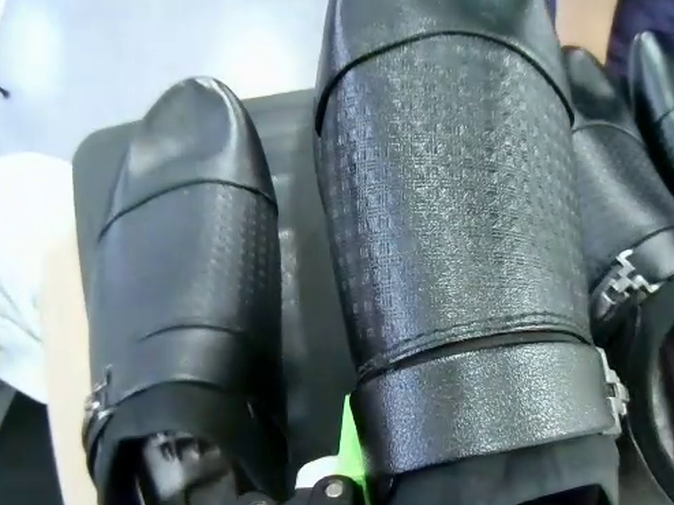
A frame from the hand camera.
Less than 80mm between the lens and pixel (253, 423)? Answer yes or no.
No
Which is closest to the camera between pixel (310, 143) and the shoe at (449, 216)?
The shoe at (449, 216)
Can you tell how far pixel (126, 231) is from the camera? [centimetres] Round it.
21cm
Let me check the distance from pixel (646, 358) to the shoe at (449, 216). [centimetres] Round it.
13cm
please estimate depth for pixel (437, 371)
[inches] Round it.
4in
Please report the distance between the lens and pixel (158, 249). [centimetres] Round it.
19cm
